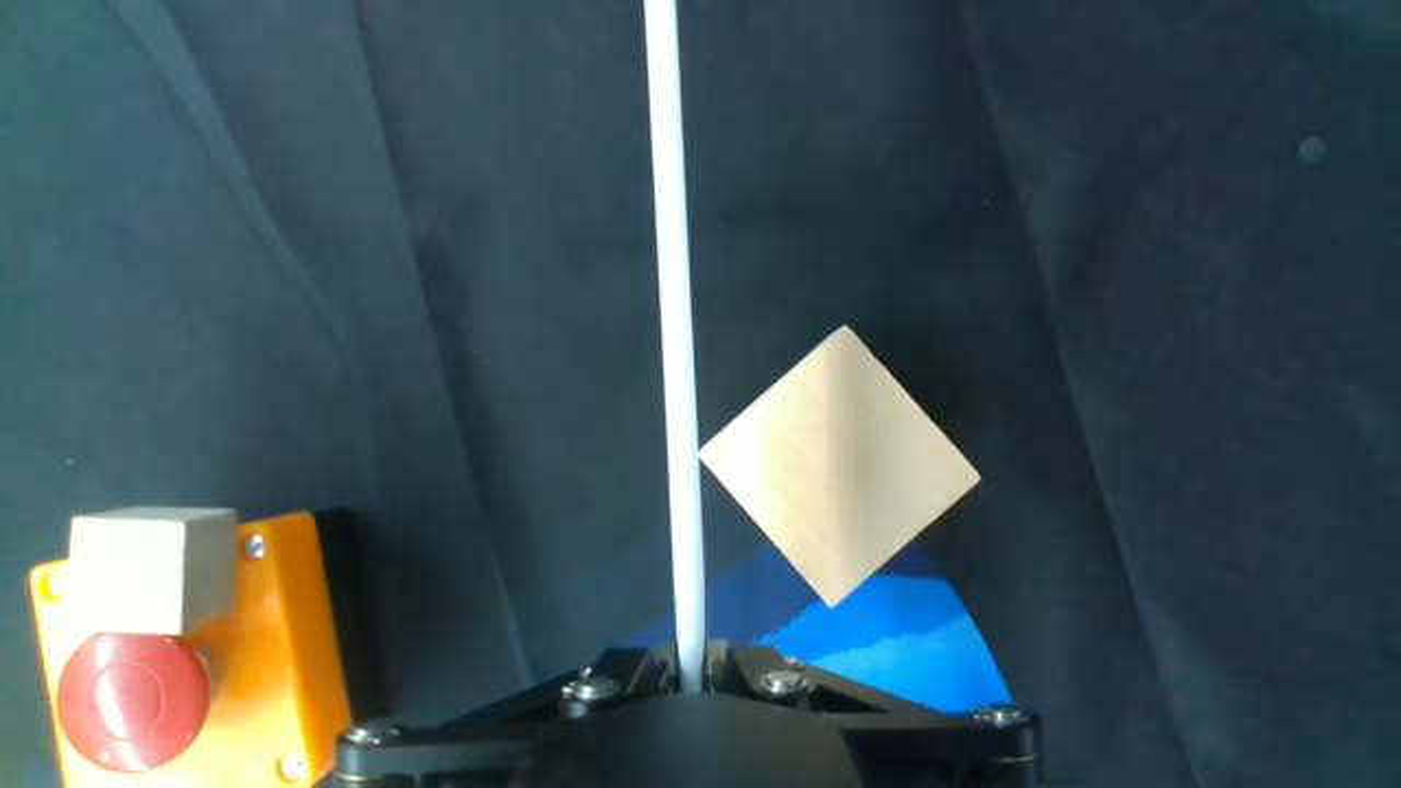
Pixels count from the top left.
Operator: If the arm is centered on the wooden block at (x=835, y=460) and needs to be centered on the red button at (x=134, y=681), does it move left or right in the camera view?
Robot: left
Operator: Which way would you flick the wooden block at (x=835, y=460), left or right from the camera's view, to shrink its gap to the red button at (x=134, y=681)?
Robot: left
